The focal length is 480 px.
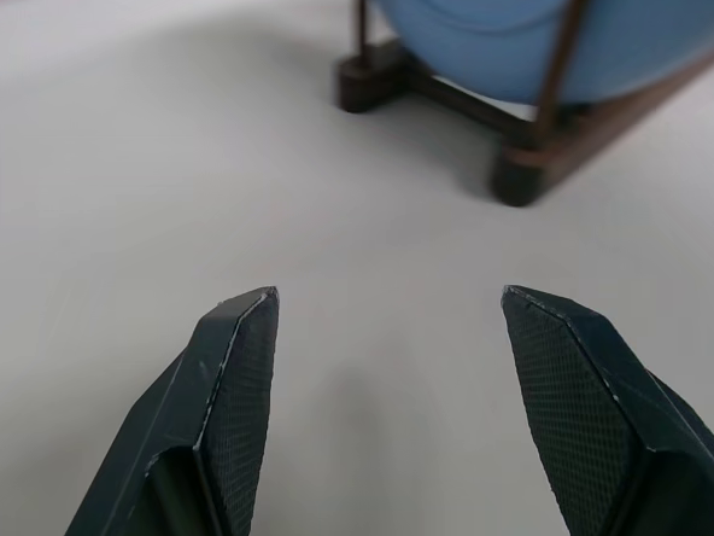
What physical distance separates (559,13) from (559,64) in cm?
1.6

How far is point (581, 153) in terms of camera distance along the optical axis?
198 mm

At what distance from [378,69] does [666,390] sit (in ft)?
0.680

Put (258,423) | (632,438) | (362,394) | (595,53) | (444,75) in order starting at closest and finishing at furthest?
(632,438), (258,423), (362,394), (595,53), (444,75)

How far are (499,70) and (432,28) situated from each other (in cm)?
3.3

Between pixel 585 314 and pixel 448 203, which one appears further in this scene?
pixel 448 203

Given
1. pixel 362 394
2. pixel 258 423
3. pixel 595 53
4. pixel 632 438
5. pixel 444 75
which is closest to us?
pixel 632 438

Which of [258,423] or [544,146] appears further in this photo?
[544,146]

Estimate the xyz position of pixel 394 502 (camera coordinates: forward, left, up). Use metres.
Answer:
(0.104, -0.008, -0.051)

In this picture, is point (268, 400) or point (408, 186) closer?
point (268, 400)

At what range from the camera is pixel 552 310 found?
0.269 ft

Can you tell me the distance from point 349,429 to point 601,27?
14.6cm

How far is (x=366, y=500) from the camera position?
0.342 feet

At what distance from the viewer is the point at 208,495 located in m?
0.061

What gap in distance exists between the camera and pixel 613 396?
0.064 meters

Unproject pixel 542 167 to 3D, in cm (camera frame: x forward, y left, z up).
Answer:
(17.9, -6.9, 3.8)

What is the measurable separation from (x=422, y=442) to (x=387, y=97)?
18.5 centimetres

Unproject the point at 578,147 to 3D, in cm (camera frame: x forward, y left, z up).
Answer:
(19.1, -8.9, 4.8)

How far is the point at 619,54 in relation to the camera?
15.7 centimetres

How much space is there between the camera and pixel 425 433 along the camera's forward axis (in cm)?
11.5

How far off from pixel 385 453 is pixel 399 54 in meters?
0.199

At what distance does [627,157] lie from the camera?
0.212m

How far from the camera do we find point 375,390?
0.123m
